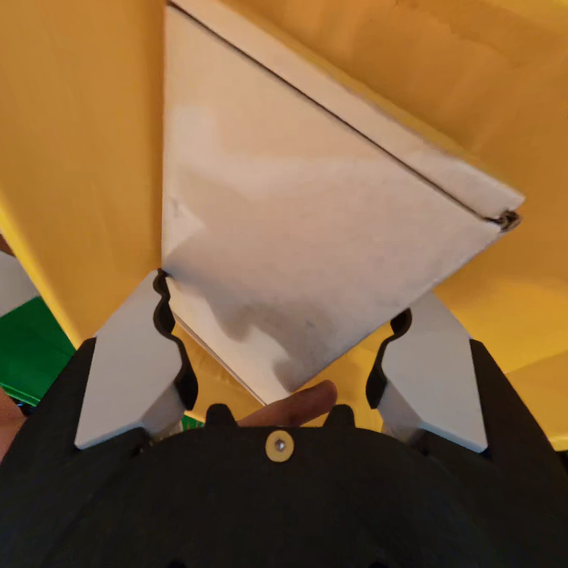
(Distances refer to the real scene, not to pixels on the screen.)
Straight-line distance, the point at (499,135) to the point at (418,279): 8.3 cm.
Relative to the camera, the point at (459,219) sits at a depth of 6.0 cm.
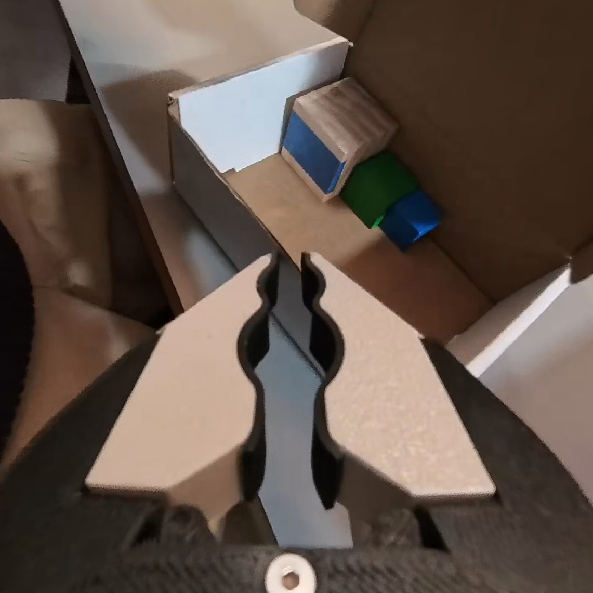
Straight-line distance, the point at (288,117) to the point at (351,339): 16.1 cm.
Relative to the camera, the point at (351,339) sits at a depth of 9.4 cm.
